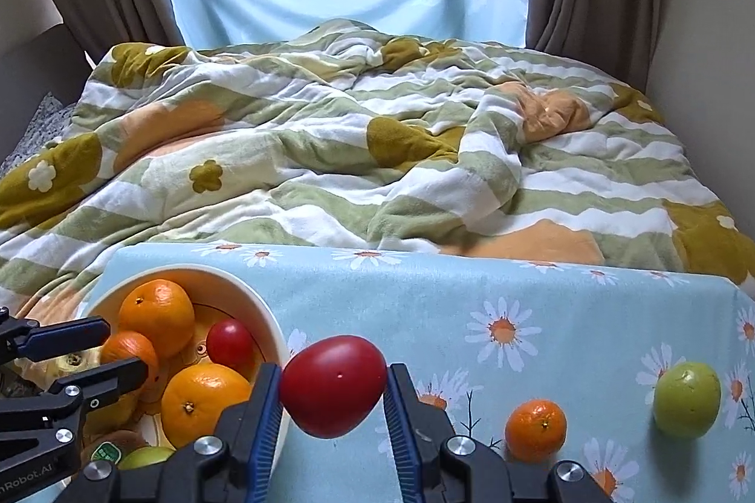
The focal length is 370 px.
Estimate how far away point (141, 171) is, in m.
0.651
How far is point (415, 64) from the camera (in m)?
0.828
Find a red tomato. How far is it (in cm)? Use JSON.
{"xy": [330, 386], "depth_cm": 10.6}
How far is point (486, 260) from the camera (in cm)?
28.2
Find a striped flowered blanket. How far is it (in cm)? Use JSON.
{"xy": [351, 135], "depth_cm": 61.2}
